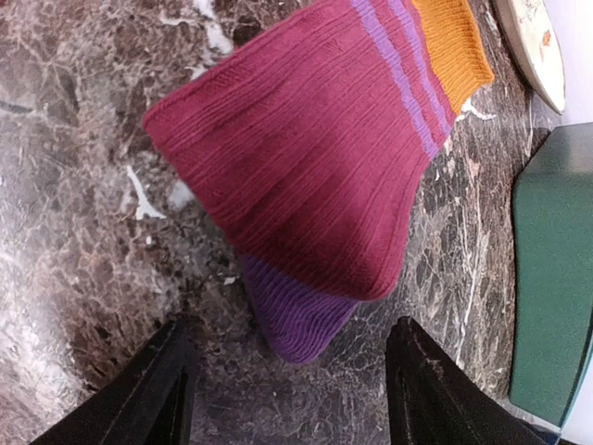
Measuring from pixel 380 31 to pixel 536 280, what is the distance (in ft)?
0.763

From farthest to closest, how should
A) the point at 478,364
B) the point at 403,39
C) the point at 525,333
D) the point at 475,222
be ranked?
1. the point at 525,333
2. the point at 478,364
3. the point at 475,222
4. the point at 403,39

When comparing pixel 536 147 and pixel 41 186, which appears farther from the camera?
pixel 536 147

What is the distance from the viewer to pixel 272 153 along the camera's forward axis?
8.4cm

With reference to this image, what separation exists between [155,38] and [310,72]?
0.049 metres

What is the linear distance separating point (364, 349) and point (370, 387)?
0.025 meters

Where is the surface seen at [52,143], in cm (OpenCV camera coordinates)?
(-6.4, -2.2, 6.9)

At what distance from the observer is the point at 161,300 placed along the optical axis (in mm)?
88

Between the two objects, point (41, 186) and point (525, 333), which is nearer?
point (41, 186)

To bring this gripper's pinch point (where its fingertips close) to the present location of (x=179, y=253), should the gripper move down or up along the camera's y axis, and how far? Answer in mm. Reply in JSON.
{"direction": "up", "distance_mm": 21}

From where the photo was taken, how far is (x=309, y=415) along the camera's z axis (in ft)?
0.396

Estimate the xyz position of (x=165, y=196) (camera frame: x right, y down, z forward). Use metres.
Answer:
(-0.035, -0.008, 0.087)

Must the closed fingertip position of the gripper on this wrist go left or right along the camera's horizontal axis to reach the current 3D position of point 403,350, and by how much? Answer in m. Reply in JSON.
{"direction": "right", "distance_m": 0.027}

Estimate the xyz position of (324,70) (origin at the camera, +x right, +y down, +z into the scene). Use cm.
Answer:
(1.2, -4.8, 9.2)

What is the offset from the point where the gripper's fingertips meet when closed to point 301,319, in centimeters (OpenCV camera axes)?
(0.3, 0.1, 1.7)

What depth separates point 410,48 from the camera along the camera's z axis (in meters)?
0.115

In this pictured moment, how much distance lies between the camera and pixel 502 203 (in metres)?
0.200

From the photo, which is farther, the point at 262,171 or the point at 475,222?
the point at 475,222

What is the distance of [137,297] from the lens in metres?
0.084

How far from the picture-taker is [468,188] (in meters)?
0.170

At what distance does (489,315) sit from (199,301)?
22.0 cm

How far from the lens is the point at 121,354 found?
0.270 ft

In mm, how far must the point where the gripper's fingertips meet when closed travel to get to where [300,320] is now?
18

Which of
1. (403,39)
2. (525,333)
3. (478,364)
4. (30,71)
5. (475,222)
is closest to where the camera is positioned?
(30,71)

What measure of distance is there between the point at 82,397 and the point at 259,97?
104mm

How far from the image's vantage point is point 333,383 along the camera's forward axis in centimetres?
12.6

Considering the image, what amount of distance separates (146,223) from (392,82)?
4.04 inches
